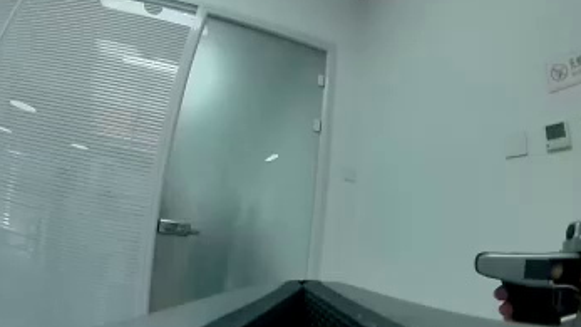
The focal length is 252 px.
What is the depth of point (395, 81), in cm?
137.3
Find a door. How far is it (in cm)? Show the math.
Location: (241, 171)
Opposite edges: (167, 161), (316, 179)
Size in the image = sqrt((316 - 167)^2 + (179 - 161)^2) = 150 px
True size: about 84.3 cm
Depth = focal length * true size / size in the image = 252 * 84.3 / 150 = 141.6 cm
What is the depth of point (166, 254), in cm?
115.3
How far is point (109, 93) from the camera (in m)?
1.11
